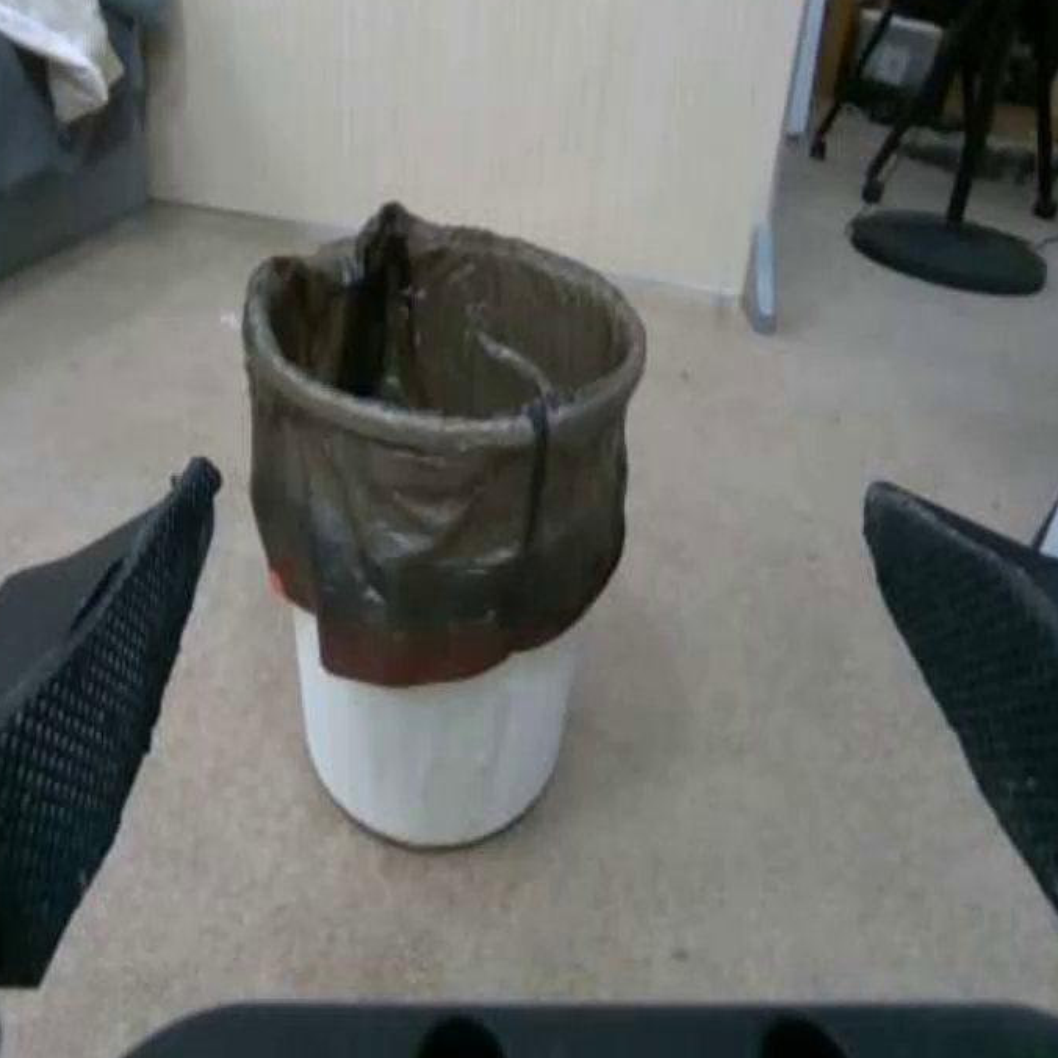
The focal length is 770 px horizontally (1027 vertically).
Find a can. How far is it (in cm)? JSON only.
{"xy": [435, 536], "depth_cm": 40.4}
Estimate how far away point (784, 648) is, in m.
0.695
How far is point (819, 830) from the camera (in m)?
0.539
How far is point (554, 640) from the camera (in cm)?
47.2
